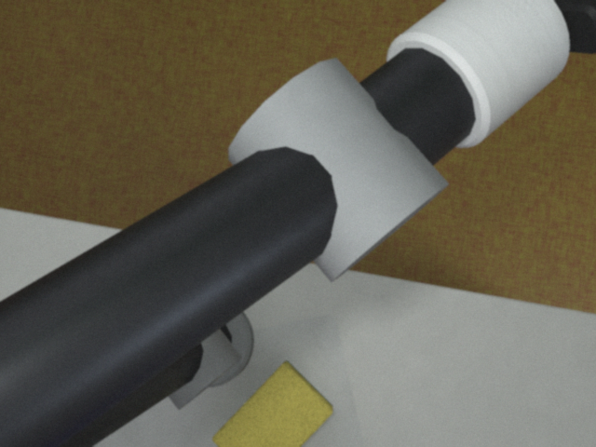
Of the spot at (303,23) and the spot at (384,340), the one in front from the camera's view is the spot at (384,340).
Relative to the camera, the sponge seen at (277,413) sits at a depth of 70.8 cm.
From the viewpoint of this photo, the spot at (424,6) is 167.4 cm away.
